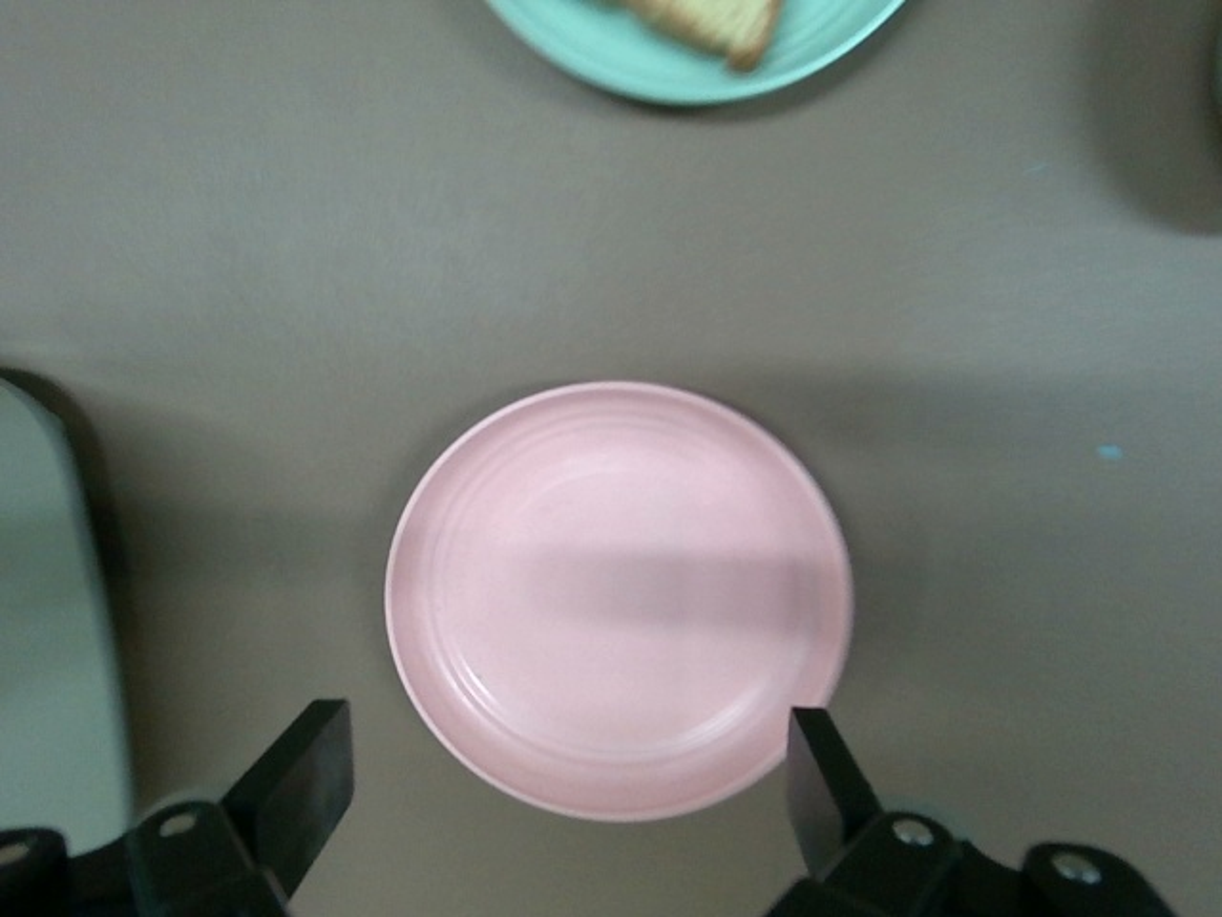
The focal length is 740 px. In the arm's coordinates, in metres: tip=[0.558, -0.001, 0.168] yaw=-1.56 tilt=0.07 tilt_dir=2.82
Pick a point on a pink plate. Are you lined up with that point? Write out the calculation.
Pink plate: at (619, 595)
Spot straight below the gripper: (603, 545)
Offset right in the image ≈ 0.007 m
Offset up in the image ≈ -0.023 m
Image right, in the arm's axes = (cos(yaw), sin(yaw)) = (cos(-1.56), sin(-1.56)) = (0.011, -1.000)
Image up, in the arm's axes = (-sin(yaw), cos(yaw)) = (1.000, 0.011)
Move = offset right × image right + offset up × image up = 0.007 × (0.011, -1.000) + (-0.023) × (1.000, 0.011) = (-0.023, -0.007) m
Goal = tip + move = (0.558, -0.001) + (-0.023, -0.007) = (0.535, -0.008) m
Distance to move = √((-0.023)² + (-0.007)²) = 0.024 m
Lined up (within 0.02 m)? 0.024 ≥ 0.02, so no
